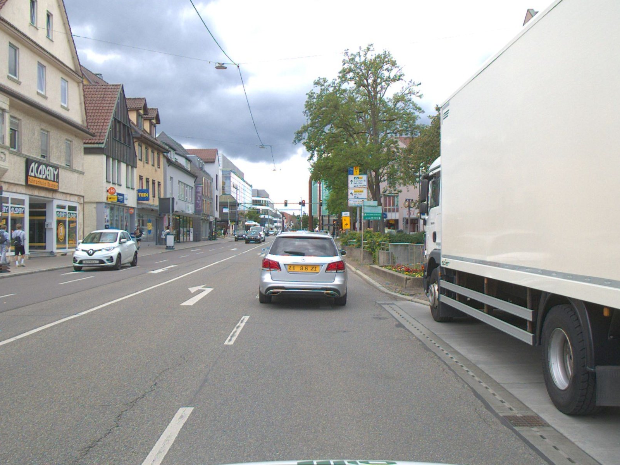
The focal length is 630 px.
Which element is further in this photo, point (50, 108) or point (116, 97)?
point (116, 97)

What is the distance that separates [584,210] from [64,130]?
34.3m

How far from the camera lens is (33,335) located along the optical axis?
28.6 feet

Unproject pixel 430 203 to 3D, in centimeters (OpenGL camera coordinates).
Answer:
(230, 53, -1193)

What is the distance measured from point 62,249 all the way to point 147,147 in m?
21.5

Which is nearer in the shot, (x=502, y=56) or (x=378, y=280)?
(x=502, y=56)

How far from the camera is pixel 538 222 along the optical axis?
5.97m

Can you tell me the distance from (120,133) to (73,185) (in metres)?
11.0

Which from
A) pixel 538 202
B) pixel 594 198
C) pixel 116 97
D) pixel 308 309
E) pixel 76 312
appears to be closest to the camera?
pixel 594 198

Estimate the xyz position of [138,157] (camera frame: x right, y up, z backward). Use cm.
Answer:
(-1420, 589, -5180)

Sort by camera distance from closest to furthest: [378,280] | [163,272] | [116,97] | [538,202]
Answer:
[538,202], [378,280], [163,272], [116,97]

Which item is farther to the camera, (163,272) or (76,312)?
(163,272)

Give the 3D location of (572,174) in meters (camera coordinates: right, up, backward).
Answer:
(2.19, 0.46, -5.19)

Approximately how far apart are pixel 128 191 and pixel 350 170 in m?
17.3

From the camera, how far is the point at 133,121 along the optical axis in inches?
2079

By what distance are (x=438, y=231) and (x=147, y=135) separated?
48874mm

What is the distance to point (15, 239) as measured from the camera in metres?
25.6

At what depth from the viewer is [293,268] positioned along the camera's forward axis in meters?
12.0

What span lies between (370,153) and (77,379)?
50.6m

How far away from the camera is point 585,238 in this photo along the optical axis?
4.96 meters

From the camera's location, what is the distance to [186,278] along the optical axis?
1942cm

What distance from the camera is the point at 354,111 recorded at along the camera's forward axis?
6127 cm

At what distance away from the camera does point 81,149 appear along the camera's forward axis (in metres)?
37.7
